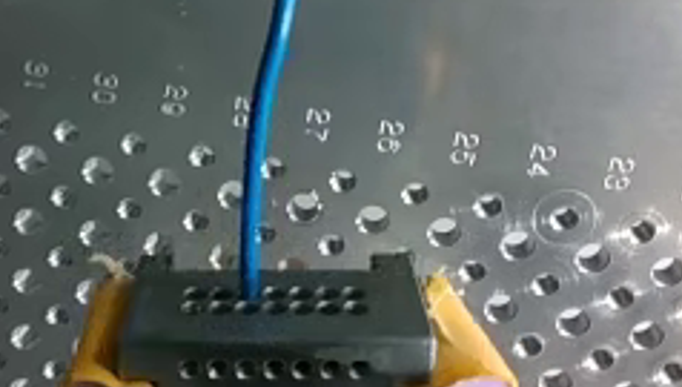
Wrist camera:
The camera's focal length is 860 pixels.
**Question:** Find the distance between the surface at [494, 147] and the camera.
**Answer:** 0.234 metres

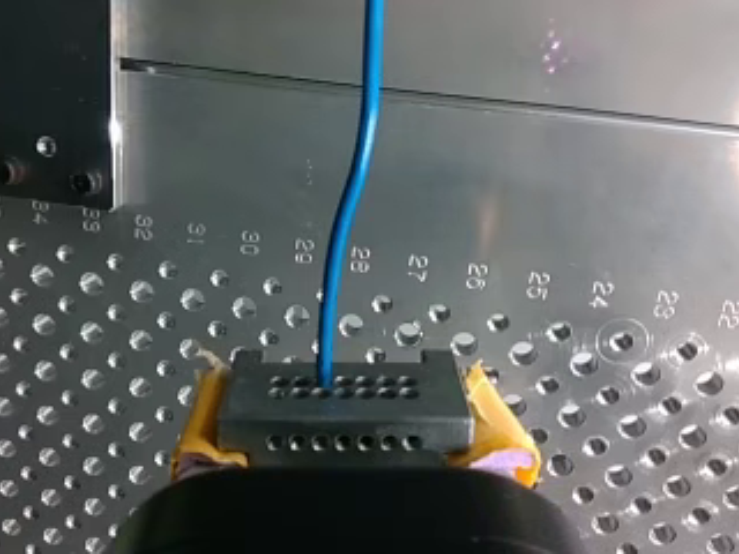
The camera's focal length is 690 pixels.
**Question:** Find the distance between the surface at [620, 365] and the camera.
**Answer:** 0.239 metres

